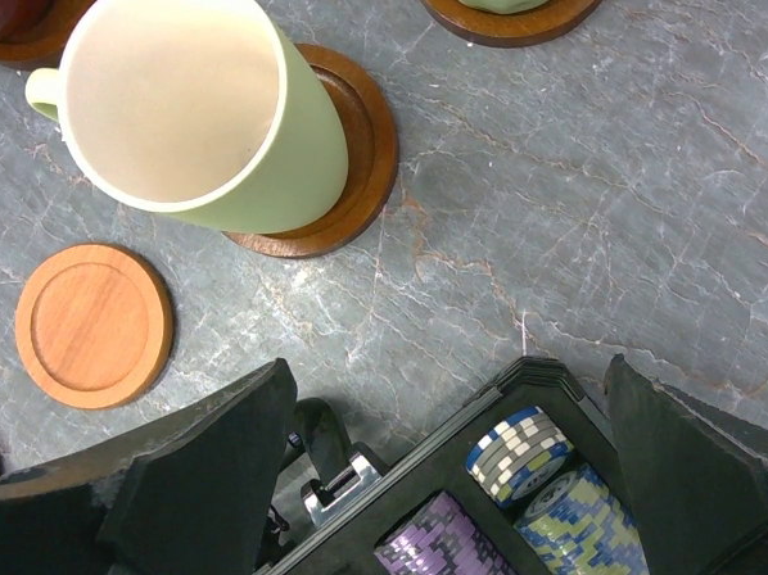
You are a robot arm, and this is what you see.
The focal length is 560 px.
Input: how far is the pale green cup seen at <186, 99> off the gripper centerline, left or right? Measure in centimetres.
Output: left by 11.0
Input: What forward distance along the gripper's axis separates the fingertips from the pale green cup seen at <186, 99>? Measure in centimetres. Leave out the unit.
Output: 13.2
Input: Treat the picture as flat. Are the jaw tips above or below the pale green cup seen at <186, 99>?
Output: below
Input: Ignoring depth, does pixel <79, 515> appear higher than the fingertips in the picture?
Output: no
